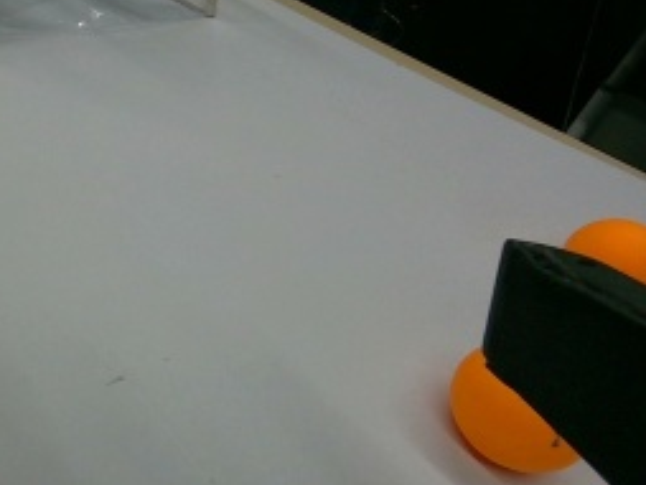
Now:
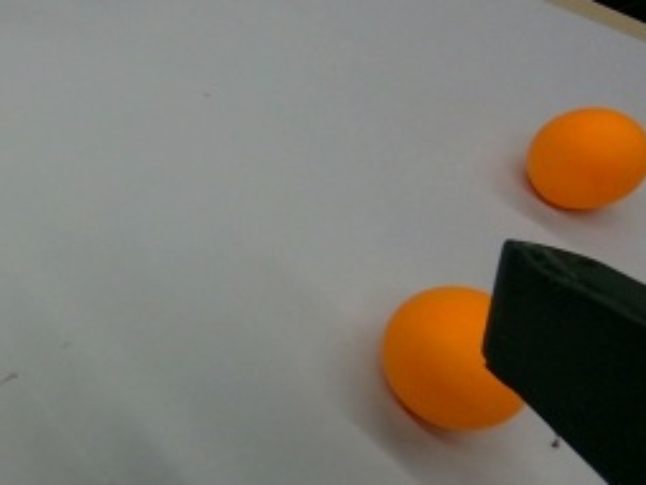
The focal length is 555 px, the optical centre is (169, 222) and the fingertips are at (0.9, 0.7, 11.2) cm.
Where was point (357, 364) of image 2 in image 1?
[426, 412]
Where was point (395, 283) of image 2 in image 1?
[455, 346]
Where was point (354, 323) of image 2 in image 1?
[420, 377]
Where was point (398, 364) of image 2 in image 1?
[465, 413]
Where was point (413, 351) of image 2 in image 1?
[478, 401]
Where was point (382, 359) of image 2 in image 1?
[451, 409]
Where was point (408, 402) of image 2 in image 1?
[478, 447]
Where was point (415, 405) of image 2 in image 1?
[486, 449]
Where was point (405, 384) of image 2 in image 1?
[474, 430]
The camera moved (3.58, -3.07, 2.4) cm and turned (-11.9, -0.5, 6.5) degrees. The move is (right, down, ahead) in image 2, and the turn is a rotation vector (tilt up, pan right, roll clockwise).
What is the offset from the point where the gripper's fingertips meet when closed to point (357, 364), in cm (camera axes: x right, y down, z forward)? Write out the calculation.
Match in image 1: (426, 412)
Lens distortion: small
Without the rotation = (426, 412) rotated by (11.9, 0.5, -6.5) degrees = (434, 262)
Disparity in y = 262 − 364 = -102 px
Pixels from centre = 262 − 222 = 40 px
Depth = (focal length × move down − pixels from centre × move ahead) / disparity = (555 × (-3.07) − 40 × 2.4) / (-102) = (-1703.85 − 96) / (-102) = -1799.85 / (-102) = 17.6 cm
Right of the camera = (x − centre x) × depth / focal length = (357 − 169) × 17.6 / 555 = 6.0 cm
Down from the camera = (y − centre y) × depth / focal length = (364 − 222) × 17.6 / 555 = 4.5 cm
Offset = (right, down, depth) − fingertips = (6.0, 4.5, 17.6) − (0.9, 0.7, 11.2) = (5.1, 3.8, 6.4) cm
Would the fingertips close on that exact spot? no
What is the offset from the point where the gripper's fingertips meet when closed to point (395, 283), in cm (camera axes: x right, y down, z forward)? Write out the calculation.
Match in image 1: (455, 346)
Lens distortion: small
Without the rotation = (455, 346) rotated by (11.9, 0.5, -6.5) degrees = (461, 197)
Disparity in y = 197 − 283 = -86 px
Pixels from centre = 197 − 222 = -25 px
Depth = (focal length × move down − pixels from centre × move ahead) / disparity = (555 × (-3.07) − (-25) × 2.4) / (-86) = (-1703.85 − (-60)) / (-86) = -1643.85 / (-86) = 19.1 cm
Right of the camera = (x − centre x) × depth / focal length = (395 − 169) × 19.1 / 555 = 7.8 cm
Down from the camera = (y − centre y) × depth / focal length = (283 − 222) × 19.1 / 555 = 2.1 cm
Offset = (right, down, depth) − fingertips = (7.8, 2.1, 19.1) − (0.9, 0.7, 11.2) = (6.9, 1.4, 7.9) cm
Would the fingertips close on that exact spot? no
